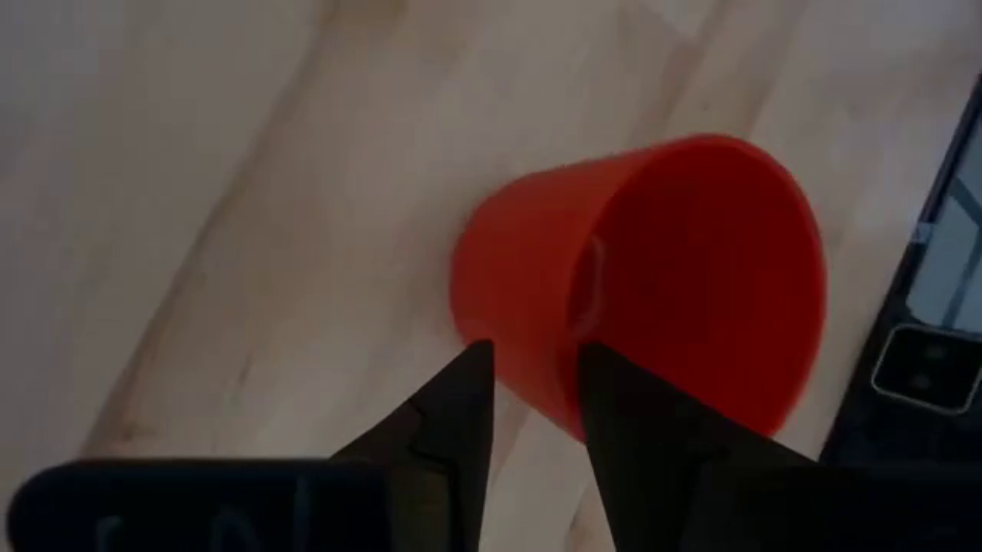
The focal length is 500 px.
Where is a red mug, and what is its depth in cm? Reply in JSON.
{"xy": [642, 250], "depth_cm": 19.1}
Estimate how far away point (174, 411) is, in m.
0.158
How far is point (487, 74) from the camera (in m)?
0.187
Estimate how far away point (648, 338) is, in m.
0.187
